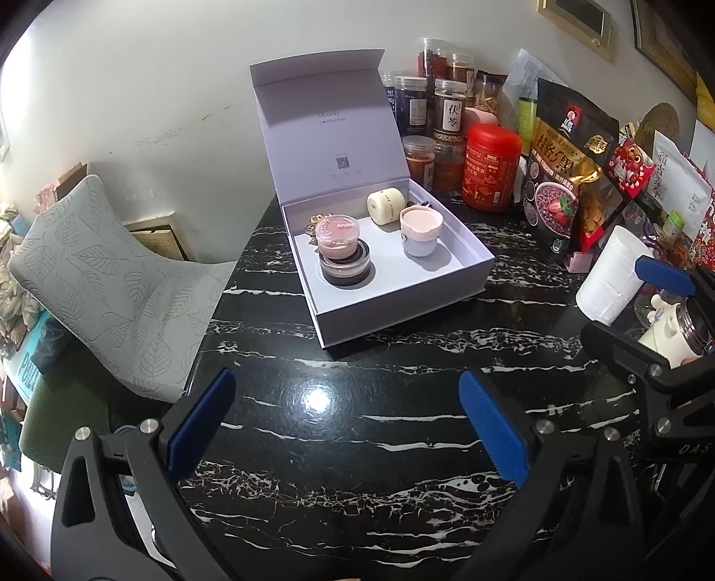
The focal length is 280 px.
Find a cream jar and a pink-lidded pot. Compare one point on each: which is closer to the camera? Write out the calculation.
Cream jar: pixel (384, 206), depth ≈ 40.0 cm
Pink-lidded pot: pixel (420, 232), depth ≈ 33.6 cm
Comparison: 33.6 < 40.0
Answer: pink-lidded pot
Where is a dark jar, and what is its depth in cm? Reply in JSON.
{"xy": [346, 268], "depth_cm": 33.8}
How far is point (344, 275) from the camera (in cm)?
34.0
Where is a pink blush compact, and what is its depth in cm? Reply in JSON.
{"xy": [337, 229], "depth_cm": 33.5}
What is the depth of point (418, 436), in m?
0.23
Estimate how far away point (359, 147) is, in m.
0.41
